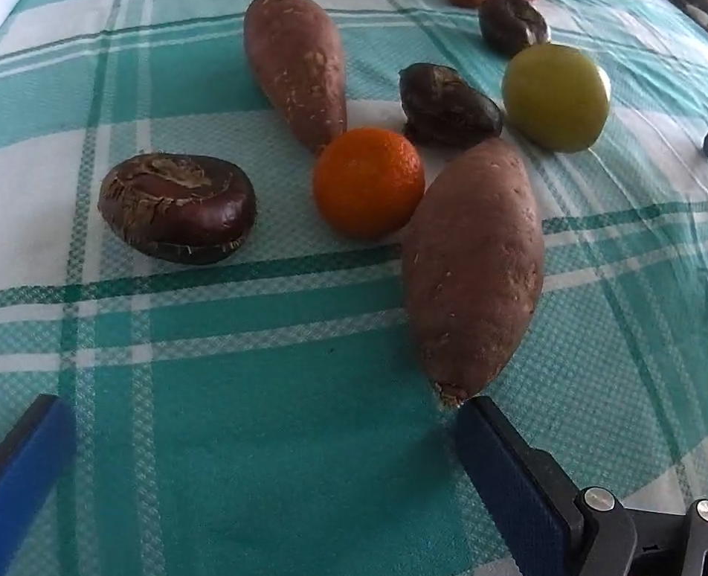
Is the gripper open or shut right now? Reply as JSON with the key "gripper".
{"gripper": "open"}

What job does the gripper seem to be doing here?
Picking up produce

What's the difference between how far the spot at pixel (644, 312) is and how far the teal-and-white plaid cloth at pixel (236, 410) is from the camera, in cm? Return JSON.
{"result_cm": 3.8}

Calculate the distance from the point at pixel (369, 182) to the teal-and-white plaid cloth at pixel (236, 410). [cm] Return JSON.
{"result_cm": 7.1}

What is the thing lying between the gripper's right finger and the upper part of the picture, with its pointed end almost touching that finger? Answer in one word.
Tuber

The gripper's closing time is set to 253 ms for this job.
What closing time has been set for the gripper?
253 ms

